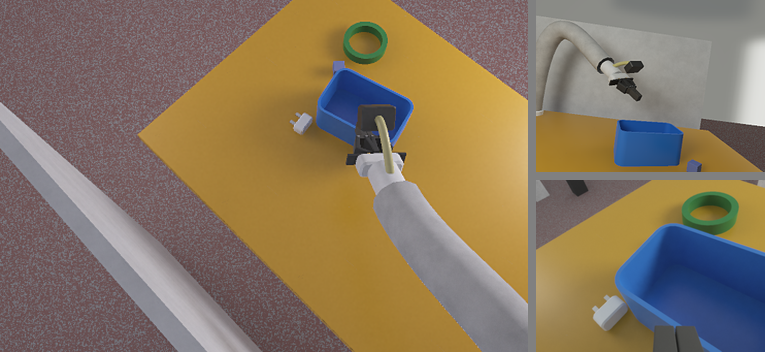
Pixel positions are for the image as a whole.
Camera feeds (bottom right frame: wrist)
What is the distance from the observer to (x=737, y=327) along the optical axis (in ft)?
0.74

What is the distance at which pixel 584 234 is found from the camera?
40.1 centimetres

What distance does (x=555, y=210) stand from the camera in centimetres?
189.8

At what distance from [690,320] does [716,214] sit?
8.72 inches

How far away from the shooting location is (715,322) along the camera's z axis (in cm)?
23.5

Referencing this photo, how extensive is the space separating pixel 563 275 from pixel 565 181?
237.2 centimetres

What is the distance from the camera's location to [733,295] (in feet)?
0.83

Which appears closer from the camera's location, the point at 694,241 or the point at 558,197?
the point at 694,241

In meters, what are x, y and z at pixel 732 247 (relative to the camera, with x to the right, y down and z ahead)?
(0.090, -0.020, 0.204)

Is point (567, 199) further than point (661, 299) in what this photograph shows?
Yes

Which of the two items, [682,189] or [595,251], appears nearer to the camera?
[595,251]

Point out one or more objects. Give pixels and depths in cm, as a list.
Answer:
- bin [698,287]: 26.9 cm
- charger [610,312]: 24.7 cm

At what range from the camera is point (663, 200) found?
1.386 ft

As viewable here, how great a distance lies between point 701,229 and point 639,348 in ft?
0.71

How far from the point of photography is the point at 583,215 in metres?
1.74

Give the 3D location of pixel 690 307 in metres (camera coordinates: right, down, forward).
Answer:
(0.055, 0.056, 0.253)

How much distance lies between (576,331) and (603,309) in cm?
5.6

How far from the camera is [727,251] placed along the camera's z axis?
0.699 ft
